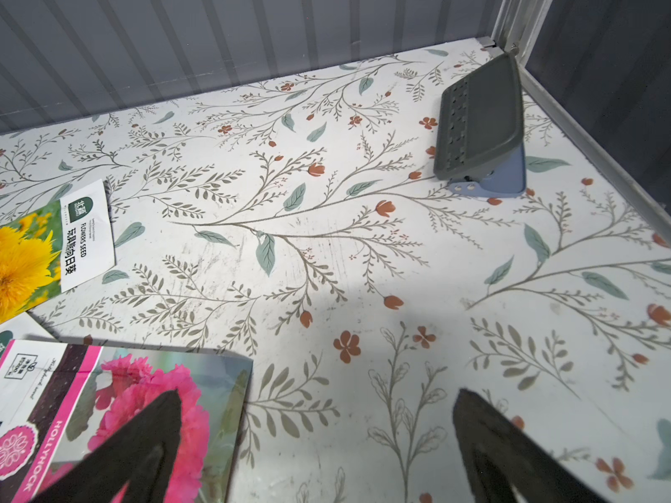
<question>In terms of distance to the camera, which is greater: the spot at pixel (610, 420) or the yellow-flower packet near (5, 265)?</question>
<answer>The yellow-flower packet near (5, 265) is deeper.</answer>
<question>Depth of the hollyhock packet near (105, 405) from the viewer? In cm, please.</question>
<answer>The depth is 16.3cm.</answer>
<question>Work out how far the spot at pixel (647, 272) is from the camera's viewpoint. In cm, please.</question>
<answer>Maybe 18.2cm.</answer>
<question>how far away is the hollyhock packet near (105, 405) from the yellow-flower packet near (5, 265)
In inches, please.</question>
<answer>Straight line: 6.8in.</answer>
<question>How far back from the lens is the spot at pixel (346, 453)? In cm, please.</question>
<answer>The depth is 14.4cm.</answer>
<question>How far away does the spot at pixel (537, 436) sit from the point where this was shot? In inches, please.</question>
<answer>Around 5.6in.</answer>
